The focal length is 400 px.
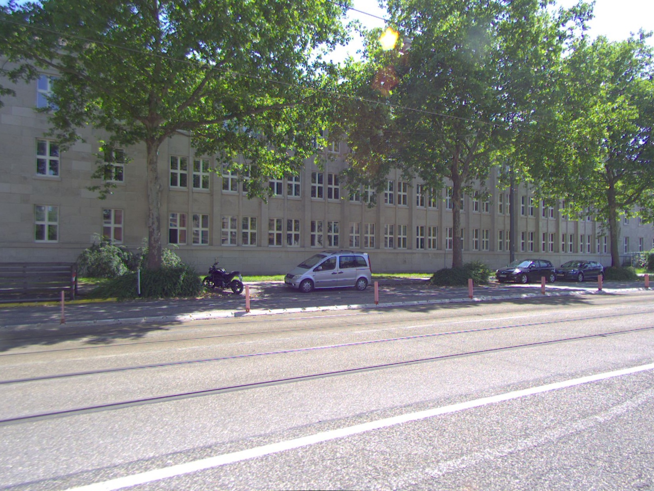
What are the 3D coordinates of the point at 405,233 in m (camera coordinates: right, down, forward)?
(6.60, -1.01, 34.21)

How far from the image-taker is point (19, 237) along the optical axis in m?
21.3

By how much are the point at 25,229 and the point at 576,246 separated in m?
49.8

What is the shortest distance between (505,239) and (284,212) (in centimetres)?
2374

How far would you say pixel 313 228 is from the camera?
30256mm

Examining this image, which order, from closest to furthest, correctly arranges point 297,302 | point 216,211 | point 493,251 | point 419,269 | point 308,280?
point 297,302 < point 308,280 < point 216,211 < point 419,269 < point 493,251

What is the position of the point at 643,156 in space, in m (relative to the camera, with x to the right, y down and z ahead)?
(21.03, -5.71, 27.12)

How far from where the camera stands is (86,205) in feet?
75.0

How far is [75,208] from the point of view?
22.6 m

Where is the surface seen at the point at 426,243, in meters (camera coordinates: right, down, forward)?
(9.20, -0.20, 37.46)

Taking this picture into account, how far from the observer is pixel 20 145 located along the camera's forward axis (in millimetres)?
21431

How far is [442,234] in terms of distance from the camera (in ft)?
117

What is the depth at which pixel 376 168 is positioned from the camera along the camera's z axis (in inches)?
879

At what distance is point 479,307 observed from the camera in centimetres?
1107

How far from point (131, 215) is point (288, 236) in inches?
409

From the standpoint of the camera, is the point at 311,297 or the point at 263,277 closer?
the point at 311,297

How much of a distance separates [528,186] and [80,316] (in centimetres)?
4287

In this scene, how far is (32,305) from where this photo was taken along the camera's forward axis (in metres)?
10.9

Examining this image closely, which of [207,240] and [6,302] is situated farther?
[207,240]

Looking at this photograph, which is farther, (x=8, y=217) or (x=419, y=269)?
(x=419, y=269)

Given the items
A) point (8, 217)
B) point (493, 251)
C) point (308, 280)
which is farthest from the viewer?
point (493, 251)

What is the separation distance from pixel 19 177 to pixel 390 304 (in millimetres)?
21468

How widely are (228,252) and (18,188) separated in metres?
11.8
